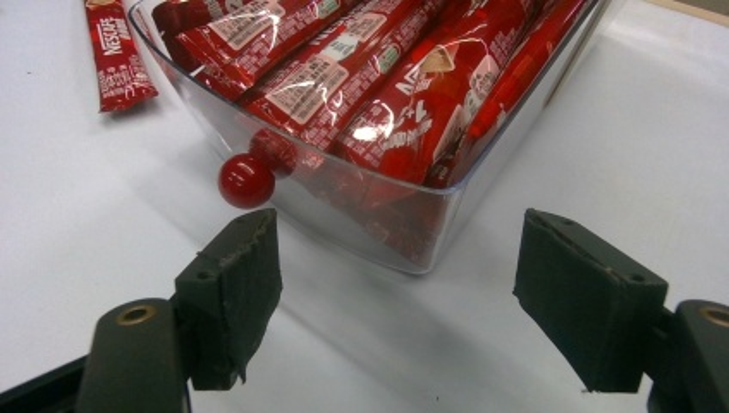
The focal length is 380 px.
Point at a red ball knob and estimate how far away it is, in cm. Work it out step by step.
Position in the image: (246, 181)
Opposite edges: (219, 180), (274, 180)
Size in pixels = 274 - 219 = 55 px
Physical size ≈ 1.7 cm
Distance = focal length · physical size / size in pixels = 380 · 1.7 / 55 = 11.7 cm
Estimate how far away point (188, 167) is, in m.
0.162
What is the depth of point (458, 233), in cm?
15.2
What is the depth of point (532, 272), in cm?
8.9
